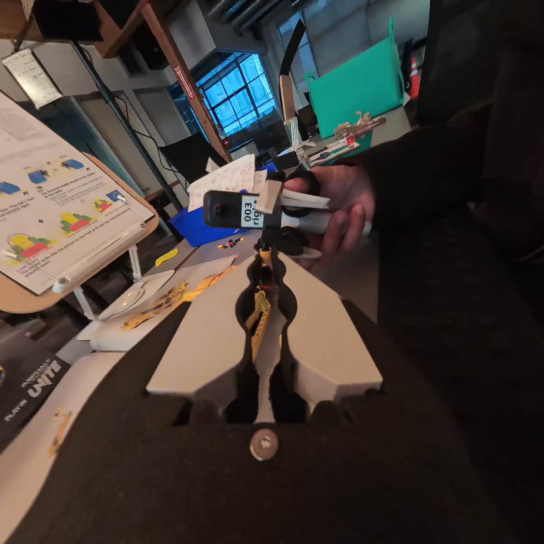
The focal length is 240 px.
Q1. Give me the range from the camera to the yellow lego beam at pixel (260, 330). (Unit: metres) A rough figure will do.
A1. 0.28 m.

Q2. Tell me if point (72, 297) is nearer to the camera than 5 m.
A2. Yes.

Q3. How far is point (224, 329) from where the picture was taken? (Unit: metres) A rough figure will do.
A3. 0.08 m.

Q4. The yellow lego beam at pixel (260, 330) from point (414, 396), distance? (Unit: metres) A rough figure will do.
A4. 0.23 m.

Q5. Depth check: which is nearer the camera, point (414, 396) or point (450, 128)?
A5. Point (414, 396).

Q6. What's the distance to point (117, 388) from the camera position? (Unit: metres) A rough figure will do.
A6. 0.06 m.

